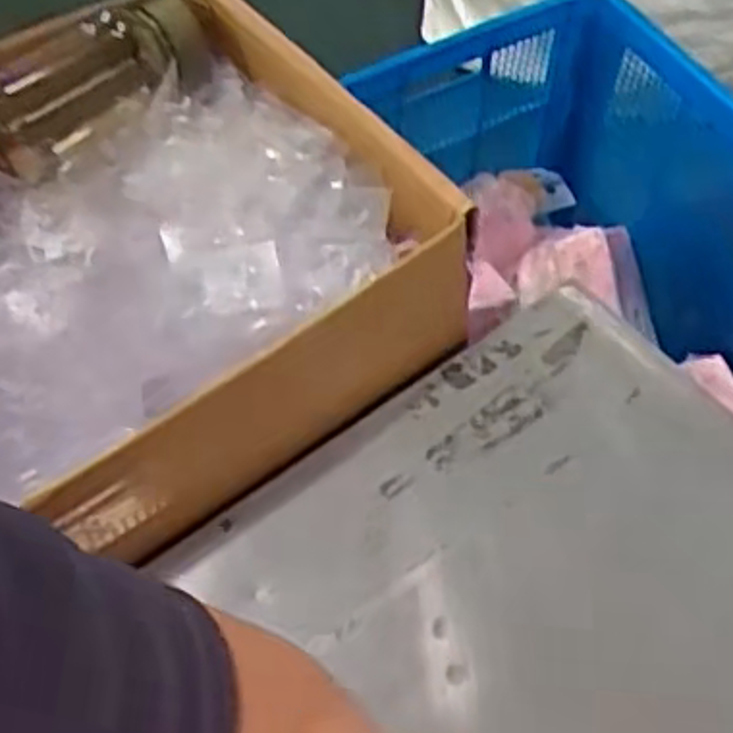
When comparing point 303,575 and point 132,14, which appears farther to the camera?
point 132,14

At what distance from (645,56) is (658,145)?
15.1 centimetres

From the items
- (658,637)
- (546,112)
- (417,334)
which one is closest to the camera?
(658,637)

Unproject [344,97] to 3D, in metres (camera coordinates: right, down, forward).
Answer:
(-0.017, -0.211, 0.844)

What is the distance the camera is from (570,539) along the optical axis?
720mm

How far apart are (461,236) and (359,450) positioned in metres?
0.171

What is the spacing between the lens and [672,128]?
5.460 ft

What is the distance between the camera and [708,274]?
1717 millimetres

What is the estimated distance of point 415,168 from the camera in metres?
0.788

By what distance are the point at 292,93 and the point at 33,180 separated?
228mm

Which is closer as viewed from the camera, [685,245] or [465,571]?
[465,571]

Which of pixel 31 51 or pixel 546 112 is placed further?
pixel 546 112

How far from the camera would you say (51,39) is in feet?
2.860

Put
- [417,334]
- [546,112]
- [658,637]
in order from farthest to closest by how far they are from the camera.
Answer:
1. [546,112]
2. [417,334]
3. [658,637]

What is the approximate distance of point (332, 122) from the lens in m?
0.864

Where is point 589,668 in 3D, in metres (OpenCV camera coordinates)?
(0.139, 0.188, 0.671)

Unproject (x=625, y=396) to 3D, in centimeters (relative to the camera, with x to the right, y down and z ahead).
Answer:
(19.3, 2.2, 80.4)

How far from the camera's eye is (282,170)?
0.859 meters

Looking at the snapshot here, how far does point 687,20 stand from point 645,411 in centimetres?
138.4

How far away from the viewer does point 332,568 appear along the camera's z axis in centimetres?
70.9

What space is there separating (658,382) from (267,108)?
38.4 cm

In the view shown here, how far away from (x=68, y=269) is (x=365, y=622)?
39.8 cm

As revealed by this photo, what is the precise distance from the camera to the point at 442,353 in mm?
818
